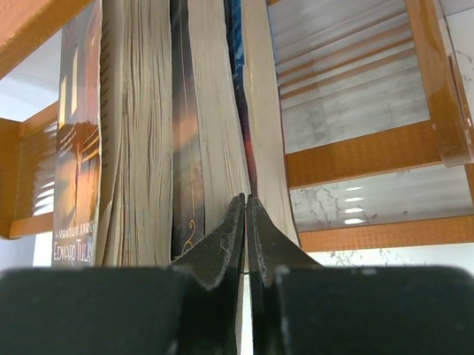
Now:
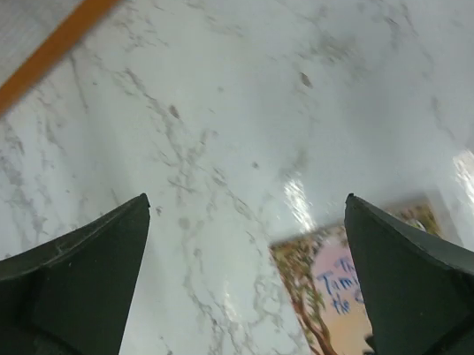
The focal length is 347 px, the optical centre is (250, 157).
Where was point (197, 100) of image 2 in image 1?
out of view
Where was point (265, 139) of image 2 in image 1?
out of view
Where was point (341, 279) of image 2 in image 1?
out of view
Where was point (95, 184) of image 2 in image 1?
out of view
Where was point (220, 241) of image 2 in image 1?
out of view
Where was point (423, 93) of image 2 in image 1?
out of view
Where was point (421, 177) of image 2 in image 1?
out of view
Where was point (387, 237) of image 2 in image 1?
on the gripper
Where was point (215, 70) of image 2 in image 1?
out of view
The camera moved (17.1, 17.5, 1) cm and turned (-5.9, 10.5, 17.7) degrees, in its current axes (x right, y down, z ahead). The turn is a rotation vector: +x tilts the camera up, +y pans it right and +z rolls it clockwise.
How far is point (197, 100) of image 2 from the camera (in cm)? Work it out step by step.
In image 1: out of view, so can't triangulate
Depth by eye ≈ 31.1 cm
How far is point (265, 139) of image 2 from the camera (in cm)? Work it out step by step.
In image 1: out of view, so can't triangulate
Depth by eye ≈ 28.5 cm
